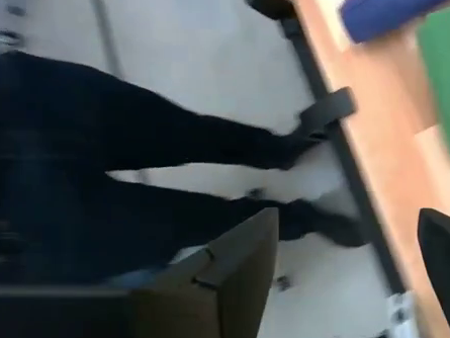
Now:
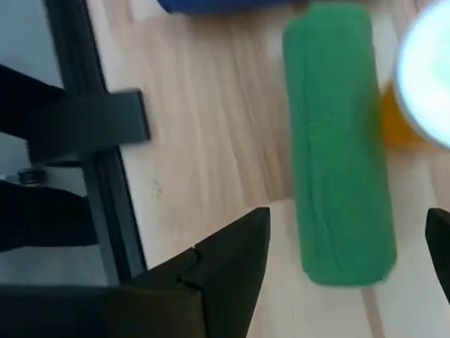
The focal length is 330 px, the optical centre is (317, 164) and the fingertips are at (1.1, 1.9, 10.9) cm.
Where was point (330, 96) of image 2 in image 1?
[445, 57]
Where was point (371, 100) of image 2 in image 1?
out of view
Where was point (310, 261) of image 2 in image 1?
out of view
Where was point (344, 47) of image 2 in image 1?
[447, 31]
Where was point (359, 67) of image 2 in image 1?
out of view
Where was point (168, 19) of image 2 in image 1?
[355, 48]
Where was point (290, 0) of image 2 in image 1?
[416, 15]
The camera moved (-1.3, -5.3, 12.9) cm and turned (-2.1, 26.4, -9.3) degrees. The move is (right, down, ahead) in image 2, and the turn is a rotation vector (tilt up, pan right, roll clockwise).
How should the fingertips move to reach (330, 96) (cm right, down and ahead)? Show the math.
Same point in image 1: (445, 57)
Lens distortion: small
Without the rotation = (445, 57) rotated by (2.1, -26.4, 9.3) degrees = (303, 61)
Shift in y = 61 − 96 = -35 px
Pixels from centre = 61 − 164 = -103 px
Depth = (focal length × move down − pixels from centre × move ahead) ÷ shift = (330 × (-5.3) − (-103) × 12.9) ÷ (-35) = (-1749 − (-1328.7)) ÷ (-35) = -420.3 ÷ (-35) = 12.0 cm
Right of the camera = (x − centre x) × depth ÷ focal length = (330 − 317) × 12.0 ÷ 330 = 0.5 cm
Down from the camera = (y − centre y) × depth ÷ focal length = (96 − 164) × 12.0 ÷ 330 = -2.5 cm
Offset = (right, down, depth) − fingertips = (0.5, -2.5, 12.0) − (1.1, 1.9, 10.9) = (-0.6, -4.4, 1.1) cm
Would the fingertips close on that exact spot? no
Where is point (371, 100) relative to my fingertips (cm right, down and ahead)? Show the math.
Same point in image 1: out of view, so can't triangulate
Depth by eye ≈ 11.9 cm
Right of the camera = (x − centre x) × depth ÷ focal length = (371 − 317) × 11.9 ÷ 330 = 1.9 cm
Down from the camera = (y − centre y) × depth ÷ focal length = (100 − 164) × 11.9 ÷ 330 = -2.3 cm
Offset = (right, down, depth) − fingertips = (1.9, -2.3, 11.9) − (1.1, 1.9, 10.9) = (0.8, -4.2, 1.0) cm
Would the fingertips close on that exact spot? no
